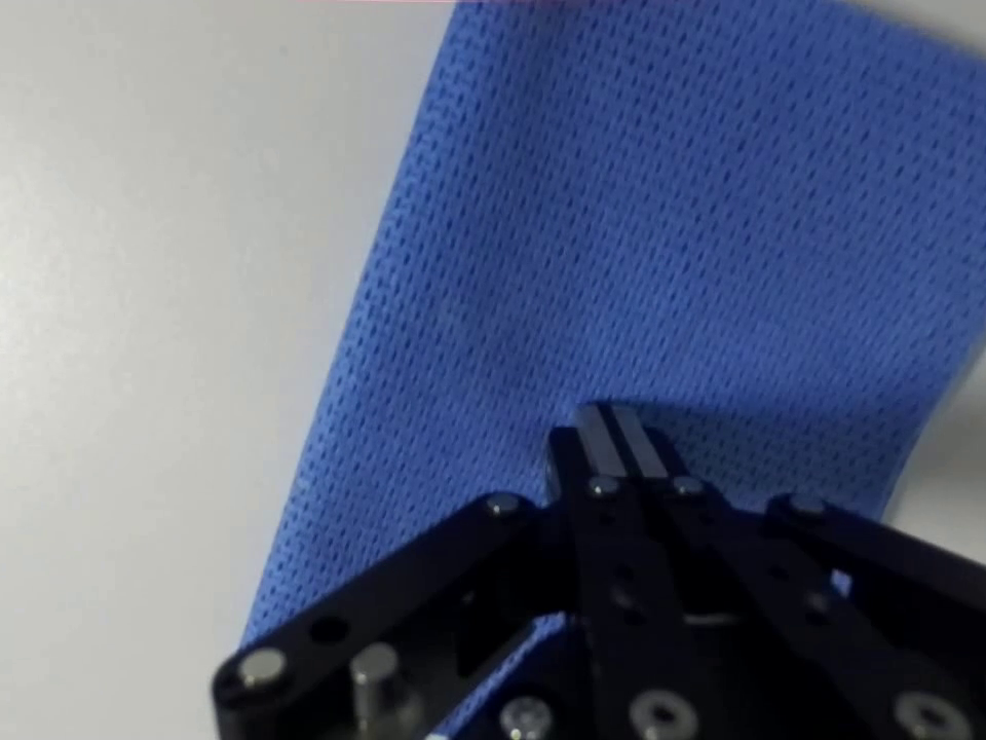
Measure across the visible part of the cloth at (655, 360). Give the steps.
Real span ≈ 13.4 cm
Endpoints: (366, 262), (911, 448)
Span in pixels = √((911 − 366)² + (448 − 262)²) = 576 px
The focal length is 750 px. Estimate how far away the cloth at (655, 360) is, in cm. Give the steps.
Distance = focal length × real span / span in pixels = 750 × 13.4 / 576 = 17.4 cm
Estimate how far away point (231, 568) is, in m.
0.19
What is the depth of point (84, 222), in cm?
17.2
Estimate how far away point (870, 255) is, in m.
0.17
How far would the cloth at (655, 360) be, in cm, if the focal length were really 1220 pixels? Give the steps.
Distance = focal length × real span / span in pixels = 1220 × 13.4 / 576 = 28.4 cm
